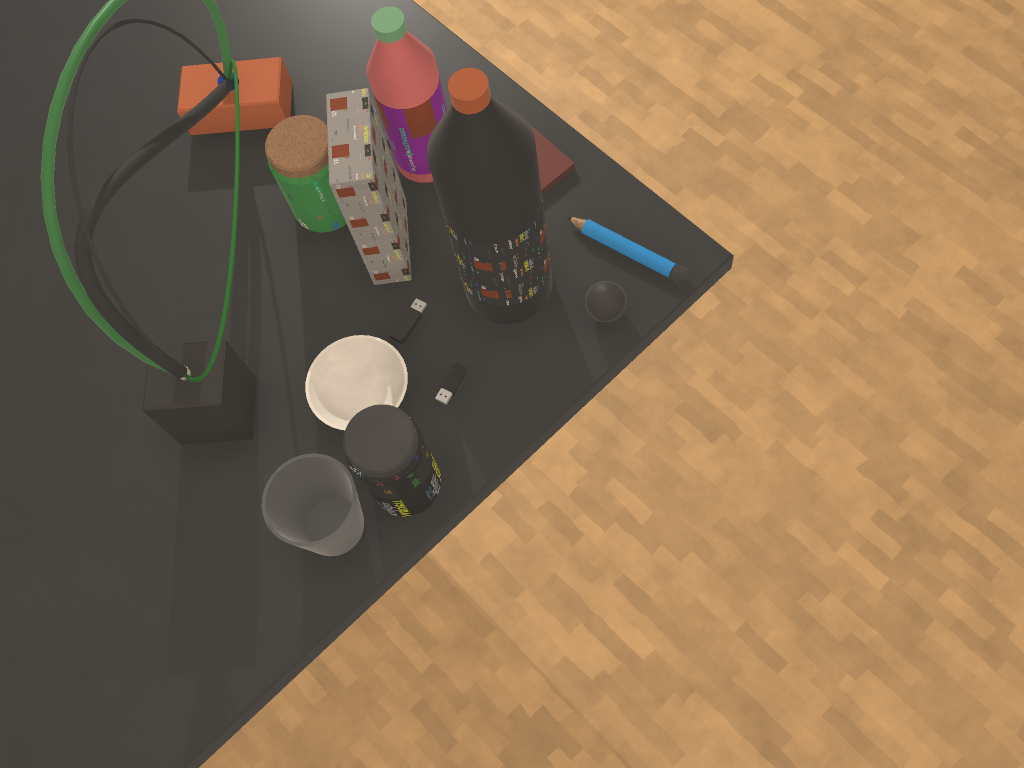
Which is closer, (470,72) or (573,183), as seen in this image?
(470,72)

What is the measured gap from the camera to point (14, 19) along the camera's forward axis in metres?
1.267

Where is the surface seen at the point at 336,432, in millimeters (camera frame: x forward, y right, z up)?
(1020, -169, -47)

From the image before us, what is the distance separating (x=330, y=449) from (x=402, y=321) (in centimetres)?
14.5

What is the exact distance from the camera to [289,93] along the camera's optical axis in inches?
46.19

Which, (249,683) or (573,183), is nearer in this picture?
(249,683)

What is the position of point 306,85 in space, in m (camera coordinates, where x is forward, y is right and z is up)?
(1.187, -0.230, 0.334)

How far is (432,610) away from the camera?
1608 millimetres

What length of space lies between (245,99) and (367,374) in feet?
1.116

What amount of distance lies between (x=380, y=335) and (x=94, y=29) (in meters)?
0.371

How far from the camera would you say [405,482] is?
0.895 m

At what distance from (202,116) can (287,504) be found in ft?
1.273

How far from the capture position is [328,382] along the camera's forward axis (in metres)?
1.033

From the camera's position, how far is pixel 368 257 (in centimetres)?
102.8

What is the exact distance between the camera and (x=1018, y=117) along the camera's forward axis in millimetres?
1849

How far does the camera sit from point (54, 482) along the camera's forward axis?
3.369ft

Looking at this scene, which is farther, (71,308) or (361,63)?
(361,63)
